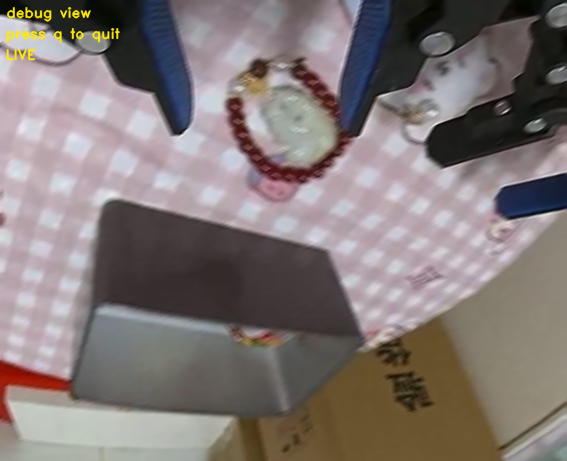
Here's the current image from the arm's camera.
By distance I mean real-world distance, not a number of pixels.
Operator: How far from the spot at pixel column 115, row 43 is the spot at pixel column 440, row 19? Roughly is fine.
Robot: Around 62 mm
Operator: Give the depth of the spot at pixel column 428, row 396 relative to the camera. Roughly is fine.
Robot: Around 888 mm
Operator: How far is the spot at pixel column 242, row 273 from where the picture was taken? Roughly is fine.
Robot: Around 213 mm
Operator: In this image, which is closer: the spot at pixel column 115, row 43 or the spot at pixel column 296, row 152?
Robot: The spot at pixel column 115, row 43
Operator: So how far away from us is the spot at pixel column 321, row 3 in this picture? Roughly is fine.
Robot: Around 164 mm
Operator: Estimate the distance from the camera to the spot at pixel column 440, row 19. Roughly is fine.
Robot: Around 66 mm
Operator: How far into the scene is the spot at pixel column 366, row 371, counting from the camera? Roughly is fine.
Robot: Around 885 mm
